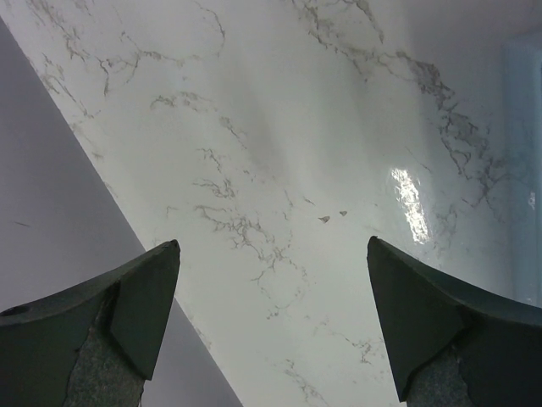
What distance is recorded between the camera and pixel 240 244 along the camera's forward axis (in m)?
0.256

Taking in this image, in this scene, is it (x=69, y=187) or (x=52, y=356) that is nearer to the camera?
(x=52, y=356)

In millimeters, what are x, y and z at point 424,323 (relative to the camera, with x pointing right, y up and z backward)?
(42, -33, -92)

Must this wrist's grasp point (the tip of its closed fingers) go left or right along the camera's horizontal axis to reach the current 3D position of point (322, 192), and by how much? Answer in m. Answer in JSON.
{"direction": "right", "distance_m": 0.031}

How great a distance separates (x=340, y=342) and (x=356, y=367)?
29 mm

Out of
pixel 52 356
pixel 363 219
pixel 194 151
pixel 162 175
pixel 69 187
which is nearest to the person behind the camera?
pixel 52 356

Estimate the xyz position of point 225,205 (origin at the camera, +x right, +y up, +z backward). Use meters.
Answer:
(-0.037, -0.001, -0.244)

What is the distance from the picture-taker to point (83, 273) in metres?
0.301

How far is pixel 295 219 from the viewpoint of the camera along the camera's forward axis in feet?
0.748

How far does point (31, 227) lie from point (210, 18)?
0.225m

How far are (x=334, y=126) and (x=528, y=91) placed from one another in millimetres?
92

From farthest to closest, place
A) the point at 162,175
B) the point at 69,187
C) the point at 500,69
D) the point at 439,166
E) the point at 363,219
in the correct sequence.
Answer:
the point at 69,187
the point at 162,175
the point at 363,219
the point at 439,166
the point at 500,69

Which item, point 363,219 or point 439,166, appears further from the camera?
point 363,219

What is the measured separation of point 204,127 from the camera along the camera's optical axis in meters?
0.220

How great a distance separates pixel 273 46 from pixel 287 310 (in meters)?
0.197

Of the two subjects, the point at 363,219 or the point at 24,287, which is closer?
the point at 363,219

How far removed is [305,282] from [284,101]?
0.134 meters

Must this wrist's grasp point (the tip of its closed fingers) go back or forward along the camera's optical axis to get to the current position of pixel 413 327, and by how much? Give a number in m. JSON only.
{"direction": "back", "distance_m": 0.050}

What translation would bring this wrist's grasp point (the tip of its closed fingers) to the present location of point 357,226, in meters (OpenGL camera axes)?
(0.054, 0.004, -0.065)

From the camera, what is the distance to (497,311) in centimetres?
7.0

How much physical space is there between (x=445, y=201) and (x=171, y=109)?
0.594ft

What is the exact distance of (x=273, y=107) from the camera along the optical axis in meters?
0.197

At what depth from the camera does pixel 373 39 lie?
16.3 centimetres

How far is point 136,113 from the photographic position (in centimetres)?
23.3

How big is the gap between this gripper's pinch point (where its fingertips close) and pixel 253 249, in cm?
10.7

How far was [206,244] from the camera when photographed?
10.59 inches

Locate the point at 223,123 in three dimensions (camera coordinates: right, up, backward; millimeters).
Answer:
(-33, 52, -213)
